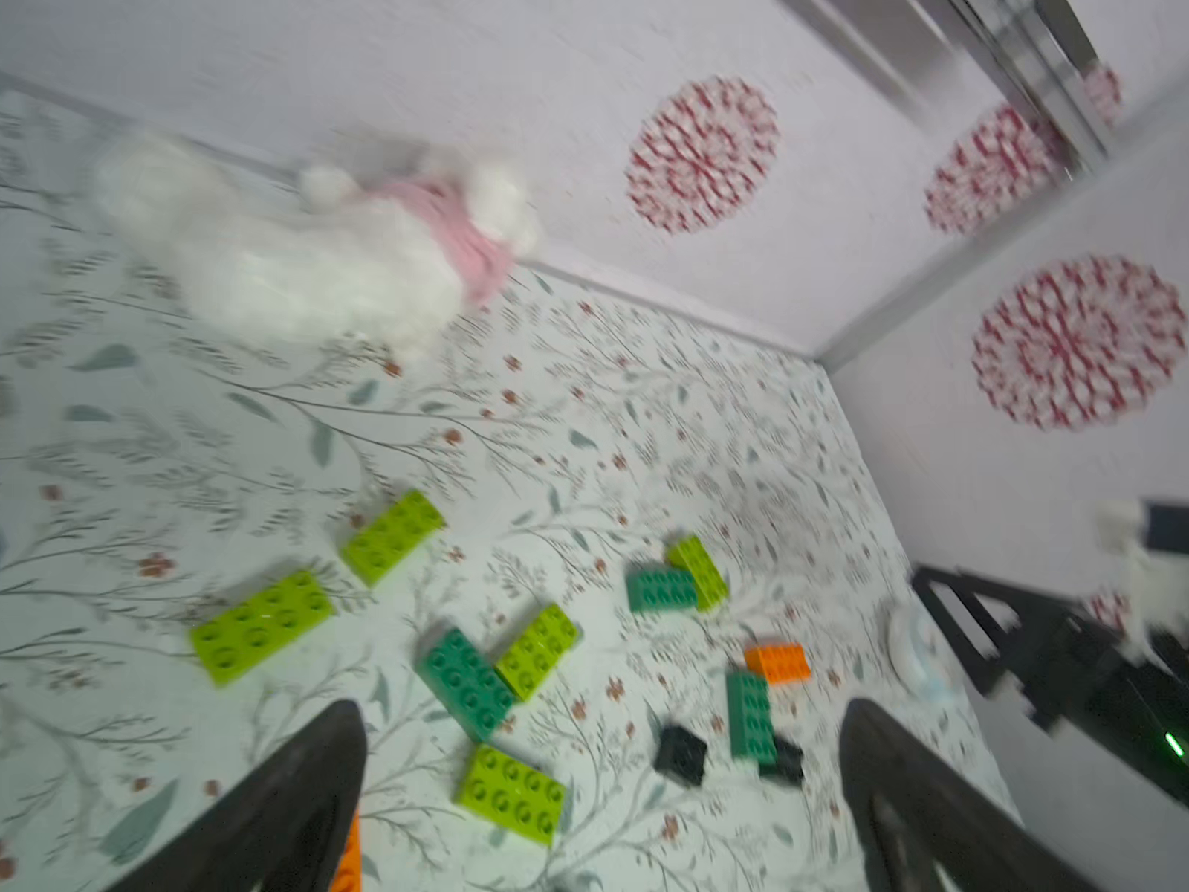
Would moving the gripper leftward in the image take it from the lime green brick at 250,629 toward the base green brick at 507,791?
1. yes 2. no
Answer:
2
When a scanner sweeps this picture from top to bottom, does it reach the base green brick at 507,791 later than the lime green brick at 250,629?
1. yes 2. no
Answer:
1
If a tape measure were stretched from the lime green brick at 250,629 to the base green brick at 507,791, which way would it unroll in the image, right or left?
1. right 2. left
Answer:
1
